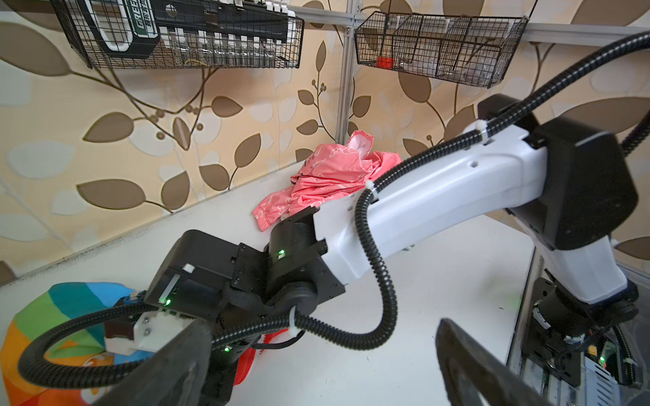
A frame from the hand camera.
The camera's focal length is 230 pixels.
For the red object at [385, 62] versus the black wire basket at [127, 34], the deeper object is the red object.
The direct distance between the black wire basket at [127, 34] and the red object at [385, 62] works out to 23.2 inches.
